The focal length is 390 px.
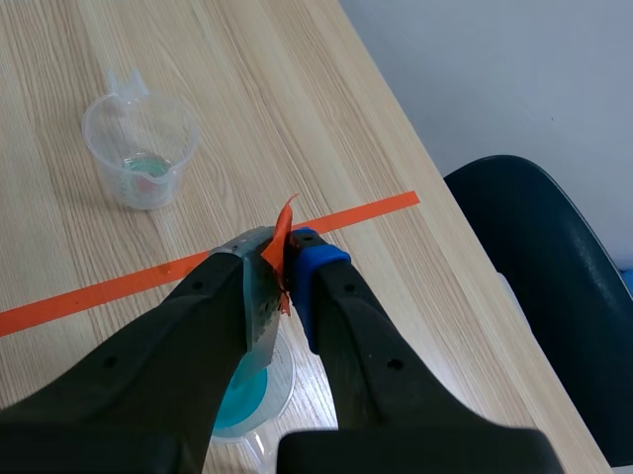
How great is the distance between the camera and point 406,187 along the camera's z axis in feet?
1.783

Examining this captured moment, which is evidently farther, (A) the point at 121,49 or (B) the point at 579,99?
(B) the point at 579,99

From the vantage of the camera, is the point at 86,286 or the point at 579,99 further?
the point at 579,99

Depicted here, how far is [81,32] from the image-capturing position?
454mm

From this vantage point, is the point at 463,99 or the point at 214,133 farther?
the point at 463,99

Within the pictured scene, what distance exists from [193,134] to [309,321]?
14.50 inches

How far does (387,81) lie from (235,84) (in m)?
0.638

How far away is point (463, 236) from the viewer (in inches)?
21.51

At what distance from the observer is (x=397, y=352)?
0.227ft

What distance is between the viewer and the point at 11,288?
0.331 m

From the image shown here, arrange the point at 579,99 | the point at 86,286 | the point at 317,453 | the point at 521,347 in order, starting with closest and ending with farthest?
1. the point at 317,453
2. the point at 86,286
3. the point at 521,347
4. the point at 579,99

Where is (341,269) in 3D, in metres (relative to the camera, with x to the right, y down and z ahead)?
(0.005, 0.009, 0.101)

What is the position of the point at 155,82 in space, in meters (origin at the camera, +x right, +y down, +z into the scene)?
(-0.202, -0.185, 0.464)

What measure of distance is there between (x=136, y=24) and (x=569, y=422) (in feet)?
2.472

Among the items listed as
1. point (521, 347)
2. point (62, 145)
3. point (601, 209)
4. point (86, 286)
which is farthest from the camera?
point (601, 209)

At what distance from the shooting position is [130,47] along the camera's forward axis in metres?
0.470

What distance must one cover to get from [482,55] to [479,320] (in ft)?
2.323

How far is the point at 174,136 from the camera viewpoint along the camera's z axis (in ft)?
1.449

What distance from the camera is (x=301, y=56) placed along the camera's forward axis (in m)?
0.570

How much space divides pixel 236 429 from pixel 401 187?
1.189 feet

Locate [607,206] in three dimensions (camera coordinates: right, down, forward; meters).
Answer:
(0.967, -0.096, 1.295)

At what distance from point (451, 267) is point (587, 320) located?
196 millimetres

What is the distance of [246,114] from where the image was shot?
1.622 feet
